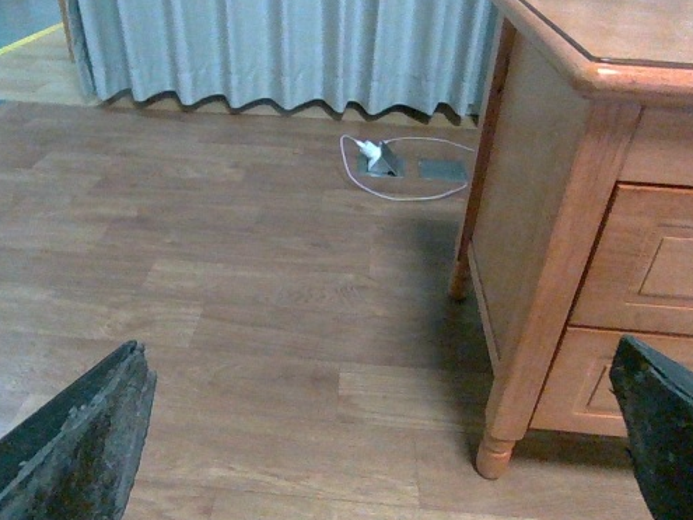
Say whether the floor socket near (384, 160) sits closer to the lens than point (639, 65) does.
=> no
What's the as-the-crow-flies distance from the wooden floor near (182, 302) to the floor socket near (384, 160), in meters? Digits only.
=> 0.749
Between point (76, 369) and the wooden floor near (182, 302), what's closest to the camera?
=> point (76, 369)
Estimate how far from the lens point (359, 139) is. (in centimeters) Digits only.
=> 164.4
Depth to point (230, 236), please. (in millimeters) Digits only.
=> 1157
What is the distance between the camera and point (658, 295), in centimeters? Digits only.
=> 51.8
